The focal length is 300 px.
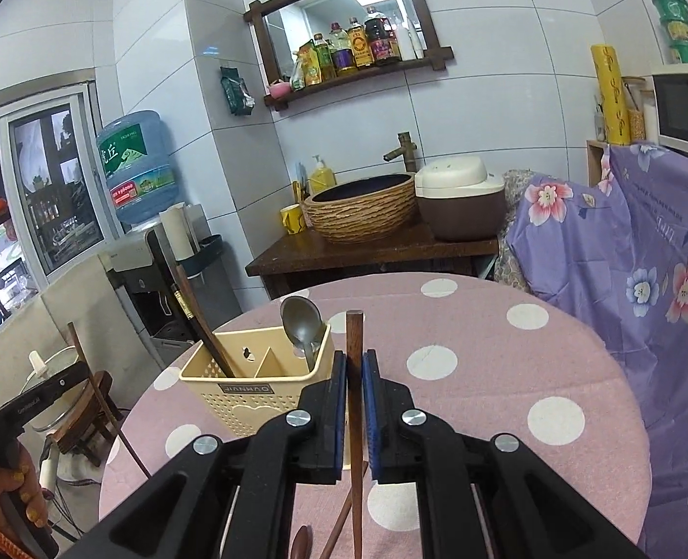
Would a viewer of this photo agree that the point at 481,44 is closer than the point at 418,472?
No

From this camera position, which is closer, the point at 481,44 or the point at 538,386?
the point at 538,386

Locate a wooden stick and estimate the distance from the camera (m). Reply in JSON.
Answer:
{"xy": [335, 530], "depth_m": 0.211}

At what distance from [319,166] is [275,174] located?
189 mm

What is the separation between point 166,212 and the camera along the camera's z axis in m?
0.78

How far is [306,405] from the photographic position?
3.42 inches

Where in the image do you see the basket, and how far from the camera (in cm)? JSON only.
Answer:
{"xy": [245, 393], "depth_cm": 22.9}

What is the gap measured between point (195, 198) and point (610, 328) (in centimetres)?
134.5

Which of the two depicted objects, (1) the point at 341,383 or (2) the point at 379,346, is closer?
(1) the point at 341,383

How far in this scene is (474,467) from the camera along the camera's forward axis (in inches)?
2.32

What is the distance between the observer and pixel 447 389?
0.34 meters

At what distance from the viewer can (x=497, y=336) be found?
39.2 cm

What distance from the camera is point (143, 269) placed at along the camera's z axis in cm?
84.7

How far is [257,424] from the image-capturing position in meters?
0.25

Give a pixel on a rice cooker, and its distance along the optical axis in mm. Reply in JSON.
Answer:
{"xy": [461, 197], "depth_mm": 635}

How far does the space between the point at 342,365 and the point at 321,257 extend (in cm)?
77.0

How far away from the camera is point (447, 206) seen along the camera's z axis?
2.188ft

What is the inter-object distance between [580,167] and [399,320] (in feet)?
3.41

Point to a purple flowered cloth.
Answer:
(647, 285)

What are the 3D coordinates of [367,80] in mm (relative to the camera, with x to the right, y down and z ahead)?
(85, -765, 974)

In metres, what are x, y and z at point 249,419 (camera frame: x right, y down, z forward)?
(-0.090, 0.131, 0.251)
